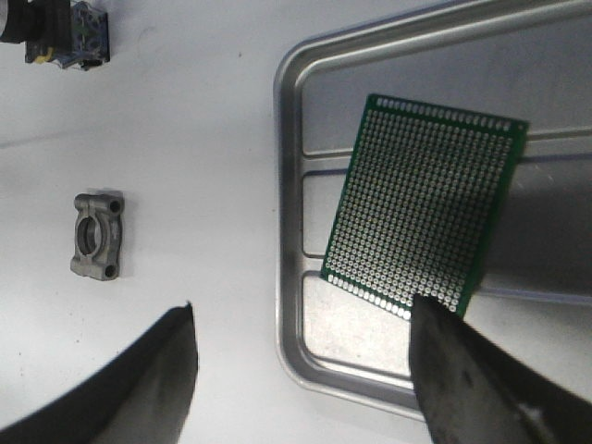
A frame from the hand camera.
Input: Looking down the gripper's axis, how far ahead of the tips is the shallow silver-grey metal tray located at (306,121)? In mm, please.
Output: 104 millimetres
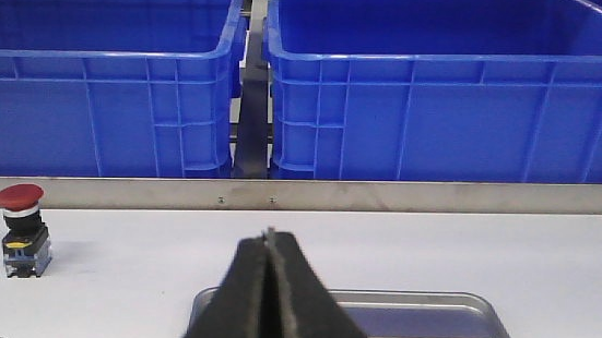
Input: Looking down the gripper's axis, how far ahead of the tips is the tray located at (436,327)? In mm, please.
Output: 234 millimetres
